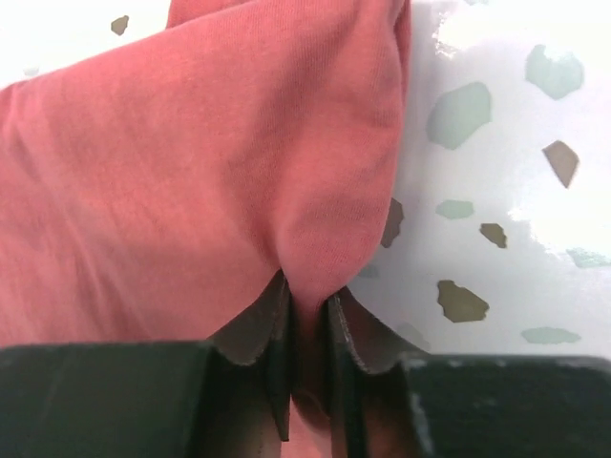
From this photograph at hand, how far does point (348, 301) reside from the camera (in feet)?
0.35

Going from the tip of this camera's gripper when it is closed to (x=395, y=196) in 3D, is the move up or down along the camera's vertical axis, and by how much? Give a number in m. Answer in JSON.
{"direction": "up", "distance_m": 0.031}

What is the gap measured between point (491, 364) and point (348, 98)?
3.83 inches

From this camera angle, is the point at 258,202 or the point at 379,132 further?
the point at 258,202

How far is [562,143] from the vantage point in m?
0.10

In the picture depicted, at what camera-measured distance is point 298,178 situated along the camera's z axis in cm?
12.3

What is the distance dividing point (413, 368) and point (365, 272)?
0.369ft

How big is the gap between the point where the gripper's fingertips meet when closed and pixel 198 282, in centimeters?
4.8

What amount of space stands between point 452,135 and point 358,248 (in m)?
0.05

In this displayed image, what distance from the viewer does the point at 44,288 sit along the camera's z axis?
7.59 inches

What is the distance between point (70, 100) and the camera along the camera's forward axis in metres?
0.15

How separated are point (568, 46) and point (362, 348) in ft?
0.31

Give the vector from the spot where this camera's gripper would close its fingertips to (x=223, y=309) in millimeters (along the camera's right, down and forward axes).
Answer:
(-36, 14, 9)

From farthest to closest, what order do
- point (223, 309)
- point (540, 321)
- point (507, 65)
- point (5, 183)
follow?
point (5, 183) → point (223, 309) → point (540, 321) → point (507, 65)

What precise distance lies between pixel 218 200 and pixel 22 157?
102mm

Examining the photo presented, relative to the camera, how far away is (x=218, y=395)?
0.04m

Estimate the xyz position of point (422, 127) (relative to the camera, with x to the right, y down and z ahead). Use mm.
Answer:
(34, -34, 118)

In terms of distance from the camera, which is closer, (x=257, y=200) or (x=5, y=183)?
(x=257, y=200)

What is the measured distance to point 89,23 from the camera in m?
0.15

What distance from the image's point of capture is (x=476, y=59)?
106mm

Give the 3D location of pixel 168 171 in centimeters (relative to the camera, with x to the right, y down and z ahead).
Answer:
(-5.7, -2.5, 14.7)

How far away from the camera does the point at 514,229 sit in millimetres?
119

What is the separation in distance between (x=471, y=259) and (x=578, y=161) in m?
0.04

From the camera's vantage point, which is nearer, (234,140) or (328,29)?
(328,29)

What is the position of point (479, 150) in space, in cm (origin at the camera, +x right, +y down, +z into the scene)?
(5.1, -2.6, 11.4)

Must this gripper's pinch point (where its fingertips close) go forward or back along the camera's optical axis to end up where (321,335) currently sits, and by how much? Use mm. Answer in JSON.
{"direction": "back", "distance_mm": 27}

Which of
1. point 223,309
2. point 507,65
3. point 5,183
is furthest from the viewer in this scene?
point 5,183
